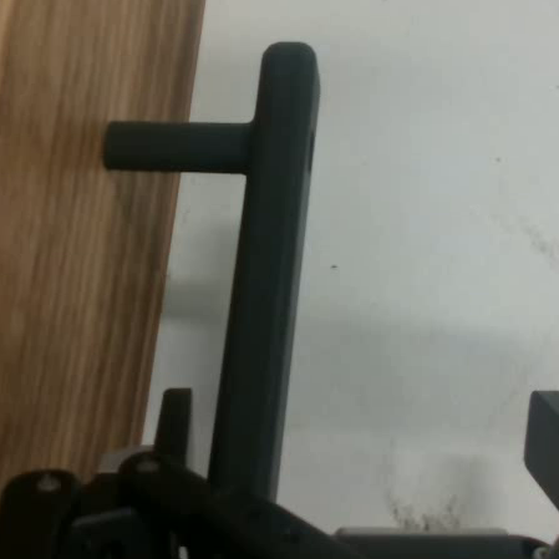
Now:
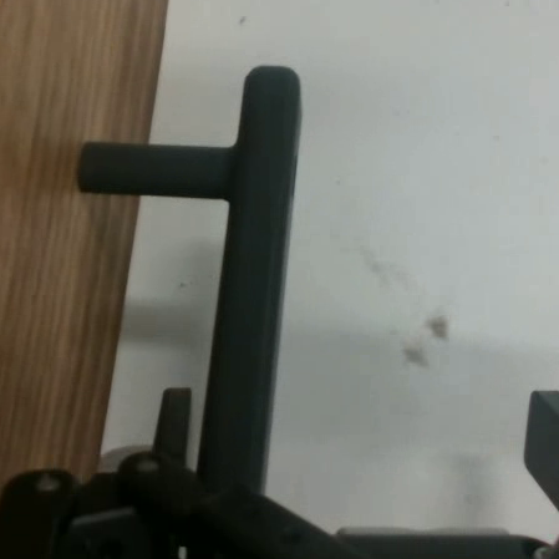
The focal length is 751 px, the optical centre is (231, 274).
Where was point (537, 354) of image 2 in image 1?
out of view
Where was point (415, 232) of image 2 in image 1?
out of view
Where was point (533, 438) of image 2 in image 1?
on the gripper
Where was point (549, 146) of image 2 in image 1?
out of view
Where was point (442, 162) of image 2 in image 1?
out of view
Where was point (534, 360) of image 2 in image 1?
out of view
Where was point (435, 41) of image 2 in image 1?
out of view
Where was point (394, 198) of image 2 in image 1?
out of view
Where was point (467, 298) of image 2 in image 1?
out of view
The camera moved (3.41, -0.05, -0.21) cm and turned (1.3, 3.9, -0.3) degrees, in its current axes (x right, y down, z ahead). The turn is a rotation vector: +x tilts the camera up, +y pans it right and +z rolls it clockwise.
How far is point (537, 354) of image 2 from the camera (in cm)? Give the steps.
Match in image 1: out of view, so can't triangulate
Depth by eye ≈ 23.3 cm
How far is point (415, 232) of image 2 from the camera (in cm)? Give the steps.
Match in image 1: out of view, so can't triangulate
Depth by eye ≈ 25.0 cm
